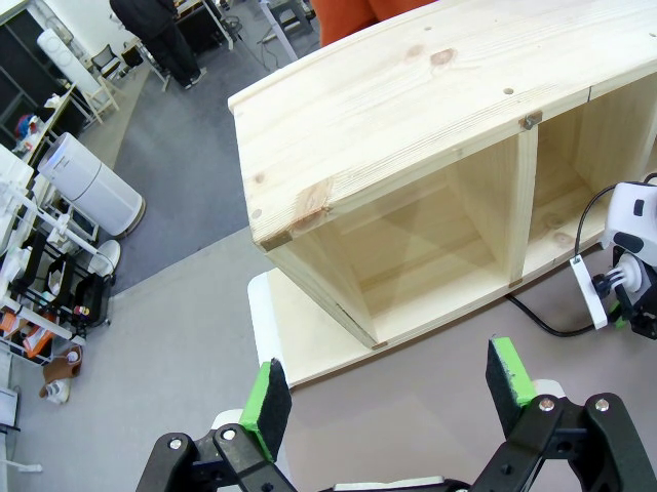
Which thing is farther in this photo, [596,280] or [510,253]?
[510,253]

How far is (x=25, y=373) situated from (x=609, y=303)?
358.5cm

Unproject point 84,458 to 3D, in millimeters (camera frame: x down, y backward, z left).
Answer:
(1229, -1608, 1443)

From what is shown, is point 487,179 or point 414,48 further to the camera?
point 487,179

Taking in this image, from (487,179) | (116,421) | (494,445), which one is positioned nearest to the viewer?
(487,179)

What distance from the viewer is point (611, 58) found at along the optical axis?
0.685ft

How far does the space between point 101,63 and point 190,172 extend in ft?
9.542

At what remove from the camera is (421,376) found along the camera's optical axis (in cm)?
47.7

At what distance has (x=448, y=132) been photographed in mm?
230

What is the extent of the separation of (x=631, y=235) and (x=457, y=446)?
12.92 inches

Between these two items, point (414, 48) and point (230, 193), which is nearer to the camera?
point (414, 48)

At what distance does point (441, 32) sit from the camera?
28.2 centimetres

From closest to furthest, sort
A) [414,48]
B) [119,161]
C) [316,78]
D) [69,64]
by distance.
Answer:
[414,48] → [316,78] → [119,161] → [69,64]

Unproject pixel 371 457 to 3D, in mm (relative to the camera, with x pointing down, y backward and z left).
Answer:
(279, -446, -58)

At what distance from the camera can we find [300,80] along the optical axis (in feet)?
1.031

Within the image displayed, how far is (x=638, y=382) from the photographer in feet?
1.129

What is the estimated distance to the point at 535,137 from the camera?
24.2 centimetres

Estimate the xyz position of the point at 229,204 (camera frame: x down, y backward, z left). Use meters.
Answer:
(-0.274, -2.105, 0.577)

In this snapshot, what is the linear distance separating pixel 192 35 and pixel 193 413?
11.645ft

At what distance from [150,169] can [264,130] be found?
2866 mm

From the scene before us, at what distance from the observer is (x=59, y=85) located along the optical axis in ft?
11.150

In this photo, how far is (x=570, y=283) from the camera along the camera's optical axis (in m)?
0.451

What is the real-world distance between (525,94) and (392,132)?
0.338 ft
